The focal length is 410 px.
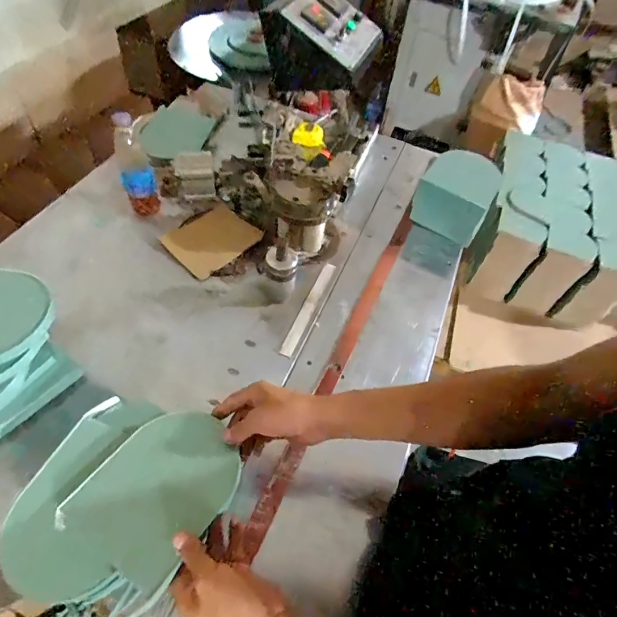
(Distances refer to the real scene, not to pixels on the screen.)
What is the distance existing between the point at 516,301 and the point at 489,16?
4.613 ft

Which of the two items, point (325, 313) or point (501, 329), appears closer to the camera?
point (325, 313)

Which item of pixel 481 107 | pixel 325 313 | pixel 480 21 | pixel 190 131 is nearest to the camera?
pixel 325 313

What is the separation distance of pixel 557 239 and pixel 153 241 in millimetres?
1344

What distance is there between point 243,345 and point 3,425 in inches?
13.84

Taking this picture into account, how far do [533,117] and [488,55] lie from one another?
0.457 meters

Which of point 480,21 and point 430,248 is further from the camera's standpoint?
point 480,21

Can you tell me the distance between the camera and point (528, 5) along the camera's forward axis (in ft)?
5.974

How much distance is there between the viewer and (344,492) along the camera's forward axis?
2.479ft

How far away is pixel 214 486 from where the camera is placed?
0.470 metres

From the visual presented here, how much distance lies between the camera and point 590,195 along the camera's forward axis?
1560 millimetres

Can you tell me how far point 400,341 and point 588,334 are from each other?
1.290 m

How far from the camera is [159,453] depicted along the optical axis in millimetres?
464

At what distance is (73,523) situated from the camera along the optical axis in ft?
1.420

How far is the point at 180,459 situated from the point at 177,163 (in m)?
0.632

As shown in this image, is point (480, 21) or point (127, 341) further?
point (480, 21)

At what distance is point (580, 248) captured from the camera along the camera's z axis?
1505mm

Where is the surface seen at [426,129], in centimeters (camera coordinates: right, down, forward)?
(74.6, -113.2, 260.9)

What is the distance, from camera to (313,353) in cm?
72.1

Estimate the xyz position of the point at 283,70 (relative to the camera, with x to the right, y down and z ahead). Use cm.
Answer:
(-7.1, -68.3, 118.8)

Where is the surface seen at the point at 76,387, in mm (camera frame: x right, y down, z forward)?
(-351, 119, 626)

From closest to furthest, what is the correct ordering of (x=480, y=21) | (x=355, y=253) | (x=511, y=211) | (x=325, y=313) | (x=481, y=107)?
1. (x=325, y=313)
2. (x=355, y=253)
3. (x=511, y=211)
4. (x=480, y=21)
5. (x=481, y=107)

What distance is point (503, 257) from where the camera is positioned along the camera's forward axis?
1577 millimetres
